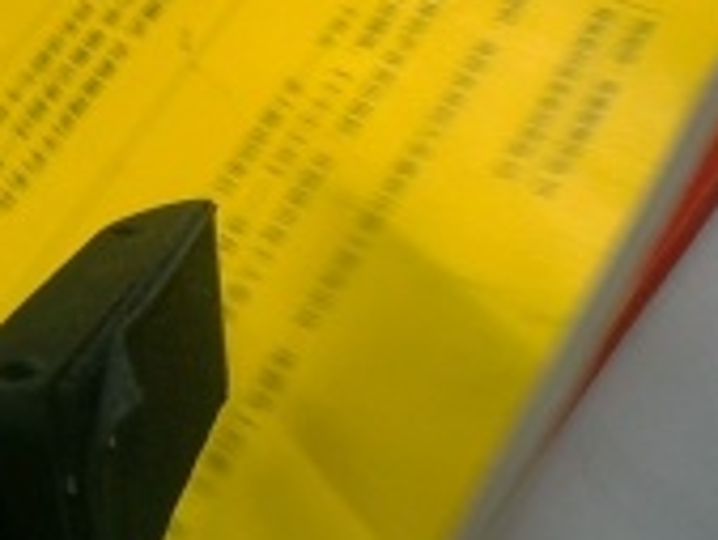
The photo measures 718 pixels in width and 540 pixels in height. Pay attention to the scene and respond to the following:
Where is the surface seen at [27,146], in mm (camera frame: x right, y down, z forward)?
(-54, -21, 157)

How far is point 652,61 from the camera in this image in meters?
0.127

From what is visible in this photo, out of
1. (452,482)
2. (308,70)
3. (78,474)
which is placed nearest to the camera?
(78,474)

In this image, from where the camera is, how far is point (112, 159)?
0.496 feet

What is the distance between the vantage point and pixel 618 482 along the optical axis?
0.126 meters

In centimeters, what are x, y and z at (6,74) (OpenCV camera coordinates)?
(-6.0, -3.4, 16.3)

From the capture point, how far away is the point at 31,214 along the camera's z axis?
15.3 centimetres

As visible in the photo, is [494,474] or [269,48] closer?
[494,474]

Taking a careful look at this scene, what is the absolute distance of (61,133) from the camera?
156mm

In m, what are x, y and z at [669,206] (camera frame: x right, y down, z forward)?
(0.045, -0.009, 0.128)

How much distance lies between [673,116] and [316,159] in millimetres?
53

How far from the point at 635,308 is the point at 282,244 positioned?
5.2 cm

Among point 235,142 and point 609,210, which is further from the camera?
point 235,142

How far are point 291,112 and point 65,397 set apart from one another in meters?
0.084

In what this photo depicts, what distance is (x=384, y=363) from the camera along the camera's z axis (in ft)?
0.422

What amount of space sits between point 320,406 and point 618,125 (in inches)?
2.24

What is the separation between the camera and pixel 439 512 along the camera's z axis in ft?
0.397

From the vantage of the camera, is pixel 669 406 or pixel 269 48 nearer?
pixel 669 406

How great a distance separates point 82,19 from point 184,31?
0.067ft

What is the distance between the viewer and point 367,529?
0.124m

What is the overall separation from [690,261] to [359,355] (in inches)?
1.98

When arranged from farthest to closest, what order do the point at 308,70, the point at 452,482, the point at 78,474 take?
the point at 308,70, the point at 452,482, the point at 78,474

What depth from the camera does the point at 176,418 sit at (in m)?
0.087
